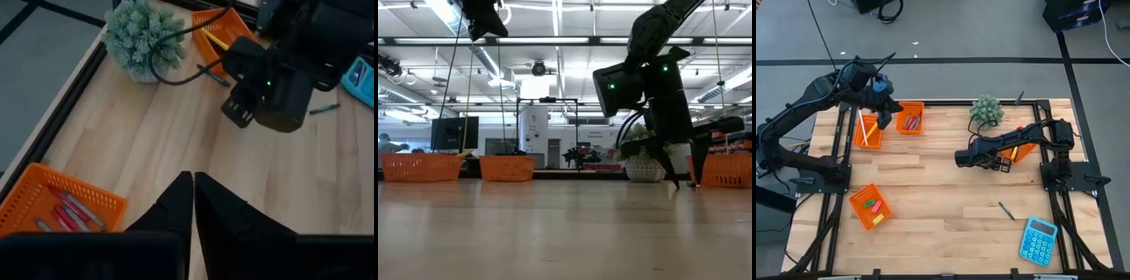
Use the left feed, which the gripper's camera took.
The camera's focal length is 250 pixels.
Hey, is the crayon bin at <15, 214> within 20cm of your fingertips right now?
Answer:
no
